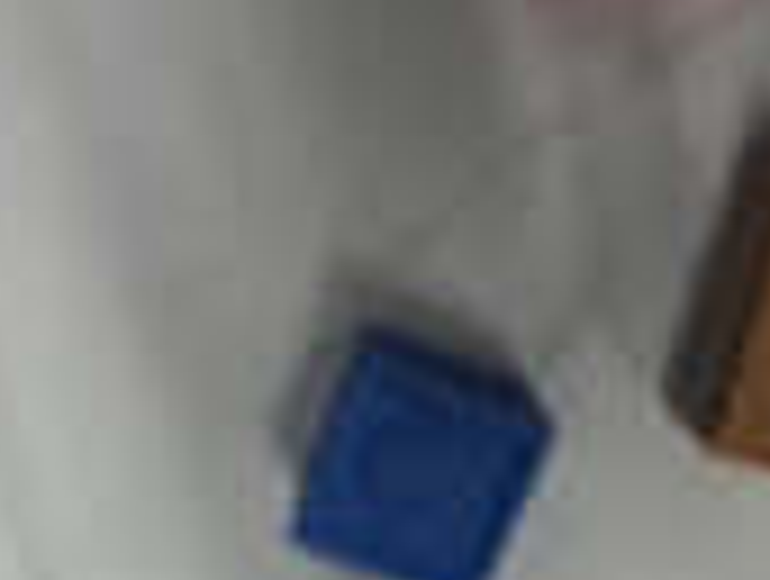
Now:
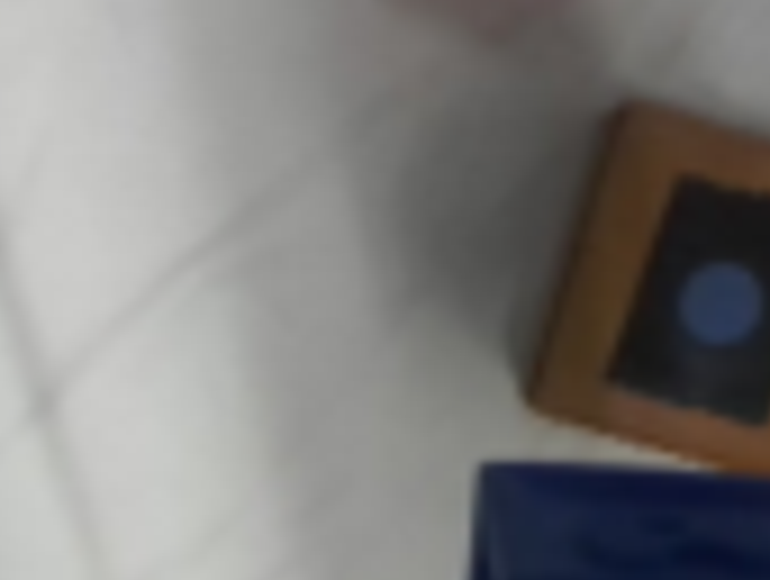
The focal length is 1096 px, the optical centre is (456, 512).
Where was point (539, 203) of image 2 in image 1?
[696, 235]
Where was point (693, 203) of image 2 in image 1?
out of view
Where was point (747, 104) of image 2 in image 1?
out of view
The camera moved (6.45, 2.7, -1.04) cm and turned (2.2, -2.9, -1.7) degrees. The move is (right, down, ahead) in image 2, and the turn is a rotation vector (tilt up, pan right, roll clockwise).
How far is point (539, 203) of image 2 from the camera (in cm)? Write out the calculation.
Same point in image 1: (696, 235)
Lens distortion: small
Without the rotation = (696, 235) rotated by (-2.2, 2.9, 1.7) degrees = (760, 284)
Shift in x = 760 − 539 = 221 px
Pixels from centre = 760 − 456 = 304 px
Depth = (focal length × move right − pixels from centre × move ahead) / shift = (1096 × 6.45 − 304 × (-1.04)) / 221 = (7069.2 − (-316.16)) / 221 = 7385.36 / 221 = 33.4 cm
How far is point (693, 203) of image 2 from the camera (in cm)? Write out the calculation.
Same point in image 1: out of view, so can't triangulate
Estimated depth ≈ 29.9 cm
